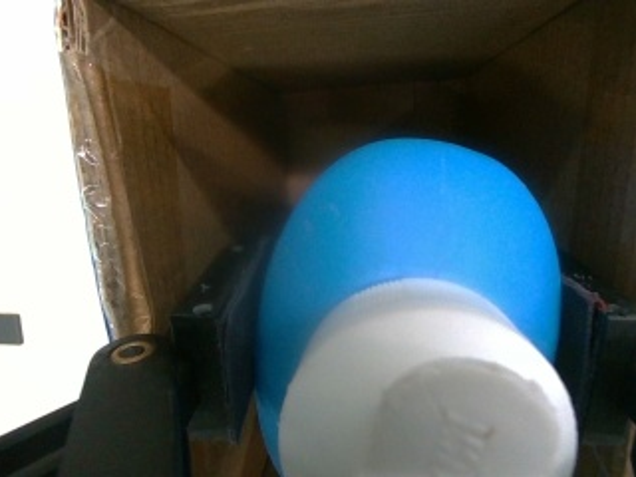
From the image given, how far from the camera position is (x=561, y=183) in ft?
0.283

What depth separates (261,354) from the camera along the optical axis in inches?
3.26

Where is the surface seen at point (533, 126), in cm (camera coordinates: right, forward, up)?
(5.2, 10.0, 2.7)

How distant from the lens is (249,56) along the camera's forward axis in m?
0.110

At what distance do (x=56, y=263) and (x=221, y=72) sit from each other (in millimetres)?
222

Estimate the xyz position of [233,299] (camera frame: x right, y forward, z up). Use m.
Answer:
(-0.014, 0.076, -0.010)

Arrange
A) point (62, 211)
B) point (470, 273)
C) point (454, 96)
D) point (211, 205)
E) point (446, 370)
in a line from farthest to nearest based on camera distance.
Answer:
point (62, 211) > point (454, 96) > point (211, 205) > point (470, 273) > point (446, 370)

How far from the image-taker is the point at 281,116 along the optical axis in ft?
0.722

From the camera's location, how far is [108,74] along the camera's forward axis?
0.246 ft

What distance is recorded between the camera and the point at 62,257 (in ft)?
0.913

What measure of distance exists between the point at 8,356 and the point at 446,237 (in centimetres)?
33.3

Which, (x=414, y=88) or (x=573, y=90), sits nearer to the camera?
(x=573, y=90)

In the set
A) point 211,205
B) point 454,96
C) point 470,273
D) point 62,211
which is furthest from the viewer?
point 62,211

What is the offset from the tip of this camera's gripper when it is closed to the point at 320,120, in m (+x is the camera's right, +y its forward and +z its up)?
(-0.015, 0.115, 0.070)

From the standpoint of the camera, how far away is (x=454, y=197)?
0.073 metres

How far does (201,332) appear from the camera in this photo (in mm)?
69

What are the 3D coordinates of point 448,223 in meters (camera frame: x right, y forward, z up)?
(0.022, 0.071, 0.002)

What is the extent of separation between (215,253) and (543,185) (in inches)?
3.03

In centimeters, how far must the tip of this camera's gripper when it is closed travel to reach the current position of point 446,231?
4.3

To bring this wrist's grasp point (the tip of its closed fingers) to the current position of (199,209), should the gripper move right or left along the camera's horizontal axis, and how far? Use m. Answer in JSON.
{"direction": "left", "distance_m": 0.043}

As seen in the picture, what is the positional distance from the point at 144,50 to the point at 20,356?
0.292m

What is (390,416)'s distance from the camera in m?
0.049

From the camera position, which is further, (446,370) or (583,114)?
(583,114)

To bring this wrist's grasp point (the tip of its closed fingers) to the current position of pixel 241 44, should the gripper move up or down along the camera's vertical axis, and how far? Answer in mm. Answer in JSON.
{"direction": "up", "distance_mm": 50}

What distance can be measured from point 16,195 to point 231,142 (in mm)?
216

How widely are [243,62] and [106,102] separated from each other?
56 mm

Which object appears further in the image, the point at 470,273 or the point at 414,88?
the point at 414,88
